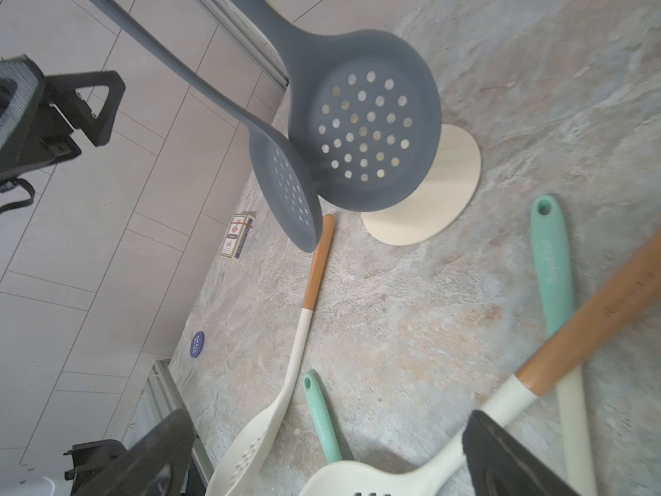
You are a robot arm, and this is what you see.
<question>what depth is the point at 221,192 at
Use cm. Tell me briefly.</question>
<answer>The depth of the point at 221,192 is 71.2 cm.</answer>
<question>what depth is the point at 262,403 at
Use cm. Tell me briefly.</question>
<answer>The depth of the point at 262,403 is 37.4 cm.</answer>
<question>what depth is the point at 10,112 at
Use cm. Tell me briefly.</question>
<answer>The depth of the point at 10,112 is 21.5 cm.</answer>
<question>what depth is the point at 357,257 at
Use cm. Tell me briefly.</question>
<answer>The depth of the point at 357,257 is 35.1 cm.</answer>
